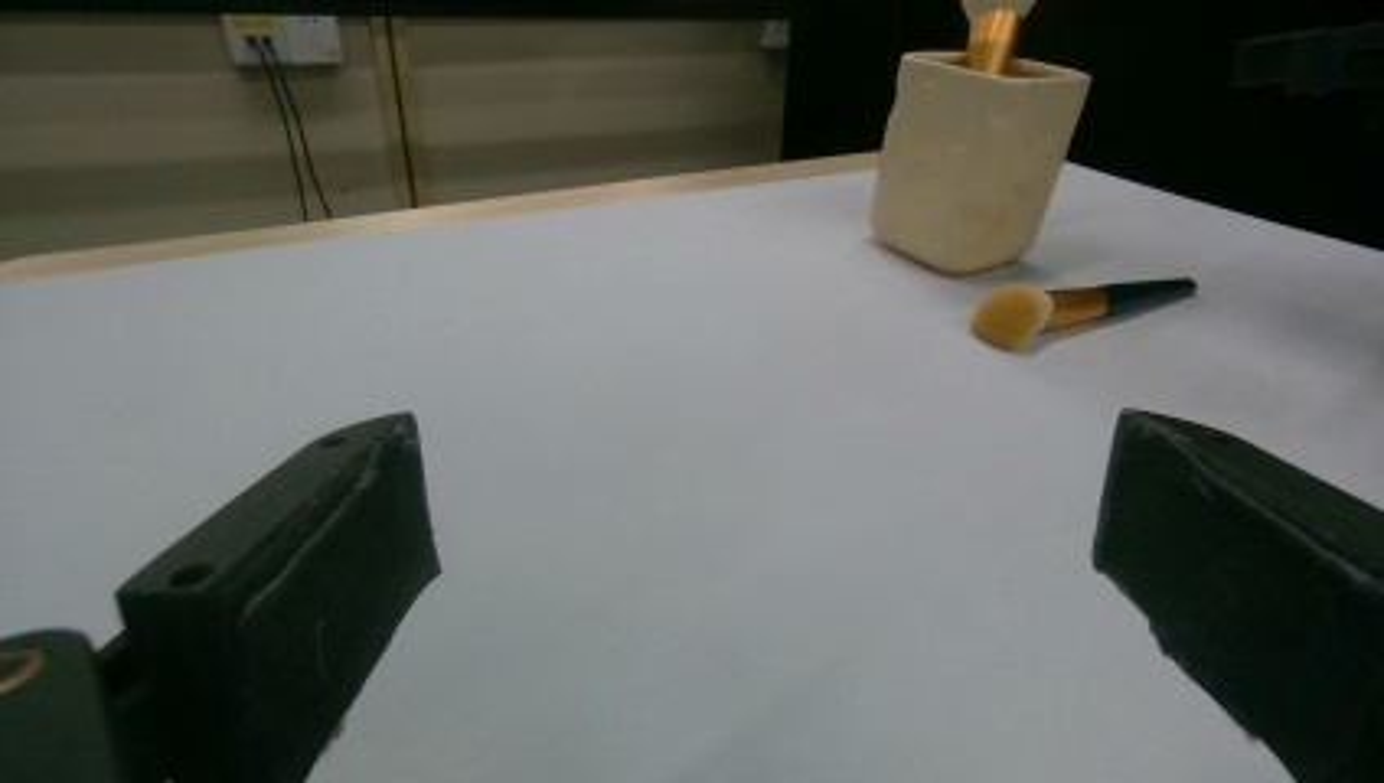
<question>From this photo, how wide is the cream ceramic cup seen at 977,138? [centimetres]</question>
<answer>Maybe 9.6 centimetres.</answer>
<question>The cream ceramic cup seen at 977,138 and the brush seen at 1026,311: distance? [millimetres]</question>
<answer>99 millimetres or so.</answer>
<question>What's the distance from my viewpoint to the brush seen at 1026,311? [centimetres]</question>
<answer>It's roughly 33.6 centimetres from the lens.</answer>
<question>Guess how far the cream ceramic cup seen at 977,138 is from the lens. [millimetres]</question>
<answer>Close to 366 millimetres.</answer>
